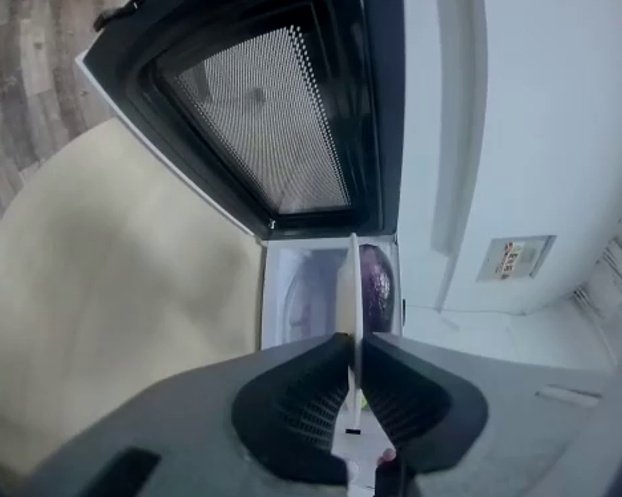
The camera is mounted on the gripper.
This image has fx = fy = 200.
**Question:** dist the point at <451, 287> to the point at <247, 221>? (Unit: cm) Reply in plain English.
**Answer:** The distance of the point at <451, 287> from the point at <247, 221> is about 155.3 cm.

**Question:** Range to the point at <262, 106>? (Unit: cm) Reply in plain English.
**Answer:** Seen from the camera, the point at <262, 106> lies at a depth of 14.7 cm.

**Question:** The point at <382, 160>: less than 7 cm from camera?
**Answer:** No.

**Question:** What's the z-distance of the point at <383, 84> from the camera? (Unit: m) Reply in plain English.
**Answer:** The point at <383, 84> appears at a camera distance of 0.103 m.

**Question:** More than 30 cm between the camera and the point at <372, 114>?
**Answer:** No.

